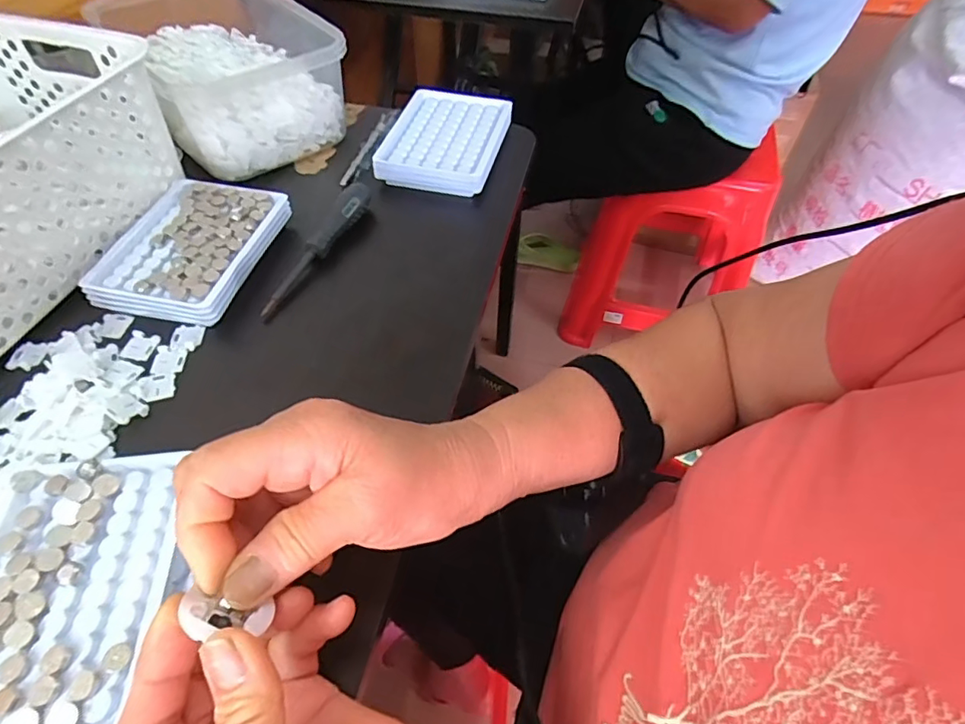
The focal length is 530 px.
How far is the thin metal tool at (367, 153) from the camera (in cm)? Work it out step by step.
Edges: (394, 109), (345, 186)
Actual span across the view: about 8.9 cm
Apparent span = sqrt((394 - 345)^2 + (186 - 109)^2) = 91 px
Distance = focal length * actual span / apparent span = 530 * 8.9 / 91 = 51.8 cm
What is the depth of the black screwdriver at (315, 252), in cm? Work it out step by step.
Edges: (360, 182), (266, 321)
Actual span across the view: about 13.2 cm
Apparent span = sqrt((360 - 266)^2 + (321 - 182)^2) = 168 px
Distance = focal length * actual span / apparent span = 530 * 13.2 / 168 = 41.6 cm
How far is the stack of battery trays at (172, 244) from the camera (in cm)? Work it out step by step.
Edges: (79, 287), (287, 195)
Actual span across the view: about 17.4 cm
Apparent span = sqrt((287 - 79)^2 + (287 - 195)^2) = 227 px
Distance = focal length * actual span / apparent span = 530 * 17.4 / 227 = 40.6 cm
